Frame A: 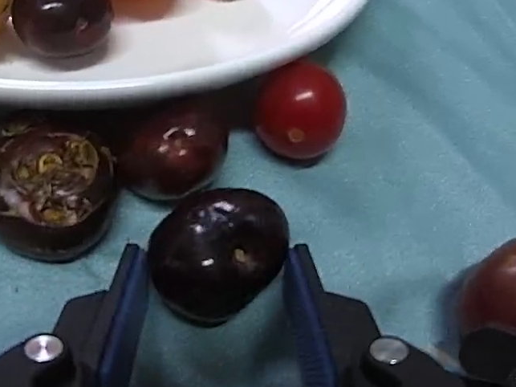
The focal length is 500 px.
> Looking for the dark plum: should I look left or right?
left
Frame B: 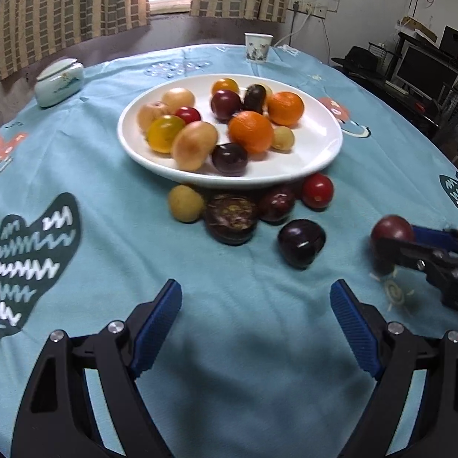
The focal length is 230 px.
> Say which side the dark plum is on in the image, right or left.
right
